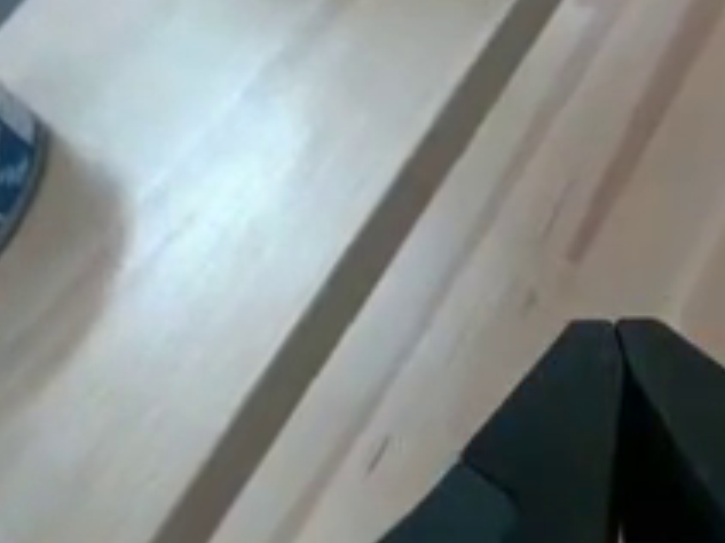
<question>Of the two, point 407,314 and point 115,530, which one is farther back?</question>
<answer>Point 407,314</answer>
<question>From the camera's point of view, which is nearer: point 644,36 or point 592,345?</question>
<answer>Point 592,345</answer>
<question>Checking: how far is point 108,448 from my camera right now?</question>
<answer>22.1 cm</answer>
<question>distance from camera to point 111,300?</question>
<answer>24.9 cm</answer>
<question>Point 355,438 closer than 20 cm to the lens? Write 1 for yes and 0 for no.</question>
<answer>0</answer>
